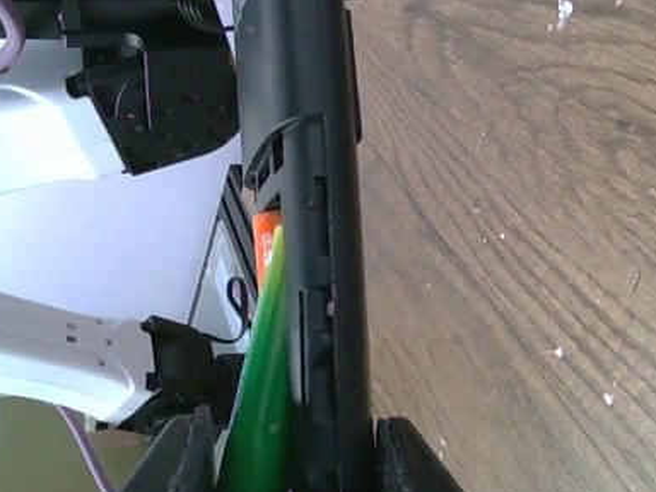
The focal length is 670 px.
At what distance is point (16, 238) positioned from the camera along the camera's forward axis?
0.756 m

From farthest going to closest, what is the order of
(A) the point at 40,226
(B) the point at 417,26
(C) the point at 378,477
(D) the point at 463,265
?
(A) the point at 40,226 → (B) the point at 417,26 → (D) the point at 463,265 → (C) the point at 378,477

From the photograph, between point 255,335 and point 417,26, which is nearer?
point 255,335

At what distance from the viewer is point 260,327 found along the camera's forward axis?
9.5cm

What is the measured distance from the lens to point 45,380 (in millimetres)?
437

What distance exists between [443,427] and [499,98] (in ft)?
0.629

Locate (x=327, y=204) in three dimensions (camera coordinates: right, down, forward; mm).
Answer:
(0, -6, 91)

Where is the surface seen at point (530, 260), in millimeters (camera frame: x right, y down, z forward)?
(101, 7, 337)

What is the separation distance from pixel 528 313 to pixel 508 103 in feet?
0.365

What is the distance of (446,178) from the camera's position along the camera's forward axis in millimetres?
402

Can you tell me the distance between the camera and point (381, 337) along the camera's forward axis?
46.3 cm

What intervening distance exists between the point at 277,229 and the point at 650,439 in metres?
0.236

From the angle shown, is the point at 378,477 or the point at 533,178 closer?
the point at 378,477

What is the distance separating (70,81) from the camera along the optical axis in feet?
0.933

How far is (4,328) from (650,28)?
398mm

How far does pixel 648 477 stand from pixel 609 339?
0.056 m

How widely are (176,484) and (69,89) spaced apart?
0.821ft

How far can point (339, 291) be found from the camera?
88mm

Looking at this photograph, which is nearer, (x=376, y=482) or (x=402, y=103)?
(x=376, y=482)

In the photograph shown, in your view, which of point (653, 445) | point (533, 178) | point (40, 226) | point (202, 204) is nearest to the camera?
point (653, 445)

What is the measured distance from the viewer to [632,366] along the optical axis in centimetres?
28.1

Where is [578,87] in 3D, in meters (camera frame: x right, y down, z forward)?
(0.117, -0.074, 0.311)

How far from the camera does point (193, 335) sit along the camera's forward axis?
542mm
